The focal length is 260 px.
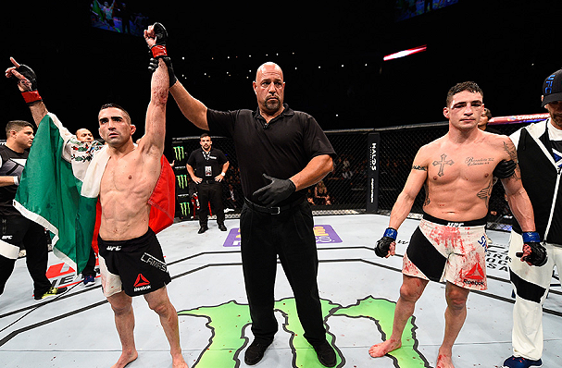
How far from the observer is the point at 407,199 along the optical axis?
5.58 feet

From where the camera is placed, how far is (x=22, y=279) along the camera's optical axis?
10.8ft

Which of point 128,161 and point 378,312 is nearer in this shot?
point 128,161

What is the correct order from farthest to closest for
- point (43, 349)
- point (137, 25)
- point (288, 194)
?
point (137, 25)
point (43, 349)
point (288, 194)

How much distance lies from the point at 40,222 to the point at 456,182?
295 centimetres

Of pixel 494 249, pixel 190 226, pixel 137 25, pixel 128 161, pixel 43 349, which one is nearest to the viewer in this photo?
pixel 128 161

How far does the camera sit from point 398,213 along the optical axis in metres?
1.70

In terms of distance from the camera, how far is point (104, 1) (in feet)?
27.1

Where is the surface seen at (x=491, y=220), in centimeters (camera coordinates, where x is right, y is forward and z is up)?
(397, 492, -70)

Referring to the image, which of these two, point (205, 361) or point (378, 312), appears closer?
point (205, 361)

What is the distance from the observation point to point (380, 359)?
1.79 m

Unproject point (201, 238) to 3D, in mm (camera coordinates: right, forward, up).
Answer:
(-1412, 4722, -969)

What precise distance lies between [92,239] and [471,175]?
2.70 m

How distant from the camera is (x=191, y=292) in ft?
9.31

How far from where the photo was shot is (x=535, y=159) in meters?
1.62

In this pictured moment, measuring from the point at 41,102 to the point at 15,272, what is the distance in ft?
9.36

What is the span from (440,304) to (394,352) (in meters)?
0.90

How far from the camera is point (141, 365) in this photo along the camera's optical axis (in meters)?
1.83

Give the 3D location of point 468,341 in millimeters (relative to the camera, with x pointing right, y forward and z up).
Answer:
(1403, 1938, -1179)

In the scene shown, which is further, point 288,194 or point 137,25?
point 137,25

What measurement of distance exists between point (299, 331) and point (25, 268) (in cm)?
395

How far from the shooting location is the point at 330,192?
8044 mm

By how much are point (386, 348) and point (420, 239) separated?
2.69ft
